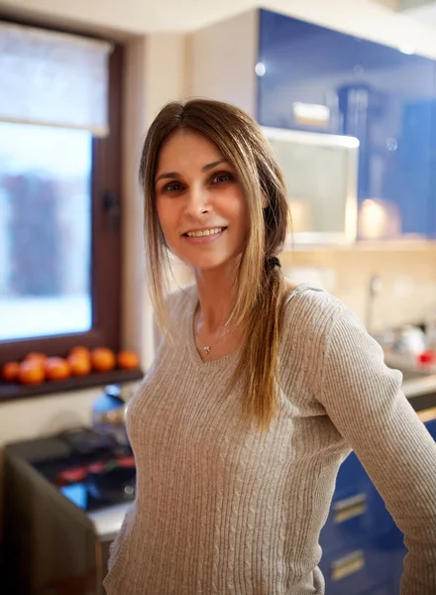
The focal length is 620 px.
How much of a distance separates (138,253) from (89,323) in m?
0.32

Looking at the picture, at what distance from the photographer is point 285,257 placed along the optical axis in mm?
2561

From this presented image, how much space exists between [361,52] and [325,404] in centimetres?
177

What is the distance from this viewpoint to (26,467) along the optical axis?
1.77 meters

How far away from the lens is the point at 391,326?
314 centimetres

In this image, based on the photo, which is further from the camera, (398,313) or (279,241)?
(398,313)

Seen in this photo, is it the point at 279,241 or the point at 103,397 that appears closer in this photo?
the point at 279,241

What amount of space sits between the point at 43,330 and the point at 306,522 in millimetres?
1433

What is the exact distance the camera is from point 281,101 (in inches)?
79.4

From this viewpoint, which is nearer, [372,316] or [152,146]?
[152,146]

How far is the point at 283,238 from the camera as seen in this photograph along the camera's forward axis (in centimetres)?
109

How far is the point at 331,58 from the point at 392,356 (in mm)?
1288

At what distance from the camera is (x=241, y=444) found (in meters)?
0.94

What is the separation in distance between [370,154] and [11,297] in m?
1.43

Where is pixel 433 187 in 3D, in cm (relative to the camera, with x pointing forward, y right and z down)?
(272, 95, -48)

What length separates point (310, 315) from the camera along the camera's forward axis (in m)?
0.94

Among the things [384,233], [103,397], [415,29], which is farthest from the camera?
[415,29]

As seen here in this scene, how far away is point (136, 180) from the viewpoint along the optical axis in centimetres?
222

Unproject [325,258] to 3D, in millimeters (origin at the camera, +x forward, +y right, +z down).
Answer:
(2787, 487, -177)

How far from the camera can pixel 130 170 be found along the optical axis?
7.39ft

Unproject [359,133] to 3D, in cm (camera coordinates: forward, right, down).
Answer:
(232, 53, -62)

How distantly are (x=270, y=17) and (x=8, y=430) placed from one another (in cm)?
155

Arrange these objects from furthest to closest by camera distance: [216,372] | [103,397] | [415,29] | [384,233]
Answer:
[415,29] → [384,233] → [103,397] → [216,372]
